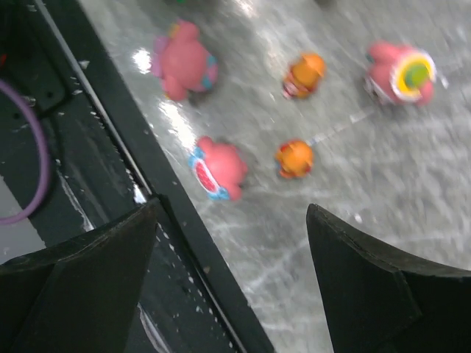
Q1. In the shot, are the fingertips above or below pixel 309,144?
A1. below

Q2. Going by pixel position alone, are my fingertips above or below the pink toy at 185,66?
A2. below

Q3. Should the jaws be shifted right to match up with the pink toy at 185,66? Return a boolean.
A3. false

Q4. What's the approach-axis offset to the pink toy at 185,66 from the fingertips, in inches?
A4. 4.8

